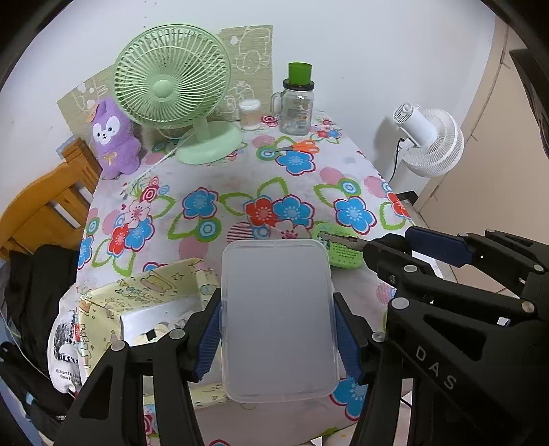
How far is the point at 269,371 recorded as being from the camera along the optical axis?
0.085m

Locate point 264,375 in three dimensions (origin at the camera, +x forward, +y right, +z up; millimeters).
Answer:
(84, -6, -63)

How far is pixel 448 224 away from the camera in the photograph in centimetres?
103.6

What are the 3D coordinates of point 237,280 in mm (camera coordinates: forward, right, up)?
(104, -20, -20)

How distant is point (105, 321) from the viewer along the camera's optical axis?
213mm

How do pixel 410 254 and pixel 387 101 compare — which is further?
pixel 387 101

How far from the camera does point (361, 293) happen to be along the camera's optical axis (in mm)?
296

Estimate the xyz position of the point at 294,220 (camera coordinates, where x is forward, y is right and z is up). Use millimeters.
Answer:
(359, 30, 32)

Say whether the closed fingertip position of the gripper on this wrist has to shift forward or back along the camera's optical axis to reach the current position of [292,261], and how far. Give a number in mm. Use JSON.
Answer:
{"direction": "back", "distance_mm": 22}

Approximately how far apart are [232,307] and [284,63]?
0.602 metres

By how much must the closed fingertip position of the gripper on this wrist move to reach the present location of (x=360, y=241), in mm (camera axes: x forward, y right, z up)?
(8, 59, 34)

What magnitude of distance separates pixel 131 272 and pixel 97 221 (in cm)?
20.2

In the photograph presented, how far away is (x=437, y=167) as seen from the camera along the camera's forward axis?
20.86 inches

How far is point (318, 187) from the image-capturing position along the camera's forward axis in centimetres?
39.9

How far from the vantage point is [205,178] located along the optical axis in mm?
415

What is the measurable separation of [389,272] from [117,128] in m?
0.578

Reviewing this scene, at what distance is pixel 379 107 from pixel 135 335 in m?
0.960

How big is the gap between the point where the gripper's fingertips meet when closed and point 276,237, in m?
0.217

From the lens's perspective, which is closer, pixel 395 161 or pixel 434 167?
pixel 434 167

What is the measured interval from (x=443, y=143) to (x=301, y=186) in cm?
56.7

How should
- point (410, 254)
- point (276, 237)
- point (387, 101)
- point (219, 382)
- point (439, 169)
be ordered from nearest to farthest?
point (410, 254) → point (219, 382) → point (276, 237) → point (439, 169) → point (387, 101)

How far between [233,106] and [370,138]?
569 millimetres

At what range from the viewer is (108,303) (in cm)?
21.7

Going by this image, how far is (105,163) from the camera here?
1.251 ft

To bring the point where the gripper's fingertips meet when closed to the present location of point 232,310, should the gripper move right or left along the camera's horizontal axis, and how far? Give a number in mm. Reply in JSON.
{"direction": "left", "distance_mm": 21}

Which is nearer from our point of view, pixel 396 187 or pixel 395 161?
pixel 395 161

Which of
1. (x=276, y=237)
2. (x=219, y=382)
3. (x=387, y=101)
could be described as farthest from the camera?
(x=387, y=101)
